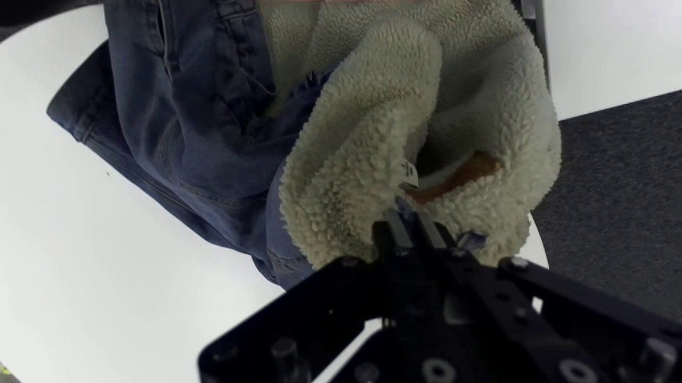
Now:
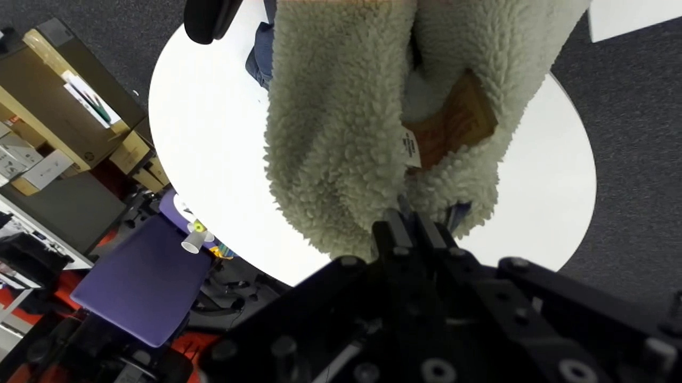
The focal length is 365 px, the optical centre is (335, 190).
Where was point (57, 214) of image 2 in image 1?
out of view
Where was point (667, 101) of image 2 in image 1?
[565, 217]
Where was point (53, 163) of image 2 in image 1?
out of view
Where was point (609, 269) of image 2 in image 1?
out of view
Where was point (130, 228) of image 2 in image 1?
out of view
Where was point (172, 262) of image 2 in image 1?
out of view
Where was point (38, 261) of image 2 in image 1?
out of view
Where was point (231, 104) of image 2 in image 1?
[63, 174]
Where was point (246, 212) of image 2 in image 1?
[77, 341]
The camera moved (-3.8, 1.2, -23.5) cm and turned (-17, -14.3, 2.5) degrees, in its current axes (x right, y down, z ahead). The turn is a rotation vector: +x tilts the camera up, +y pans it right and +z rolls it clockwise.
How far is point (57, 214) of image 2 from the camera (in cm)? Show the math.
In image 1: out of view, so can't triangulate
Estimated depth ≈ 207.3 cm
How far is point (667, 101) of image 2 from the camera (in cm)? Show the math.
In image 1: (565, 217)
Lens distortion: small
With the camera's turn undone = (565, 217) rotated by (17, 14.3, -2.5) degrees = (729, 85)
Disparity in x = 729 - 667 = 62 px
Pixels from centre = 729 - 335 = 394 px
Depth = (focal length * move right - pixels from centre * move ahead) / disparity = (365 * (-3.8) - 394 * (-23.5)) / 62 = (-1387 - (-9259)) / 62 = 7872 / 62 = 127.0 cm
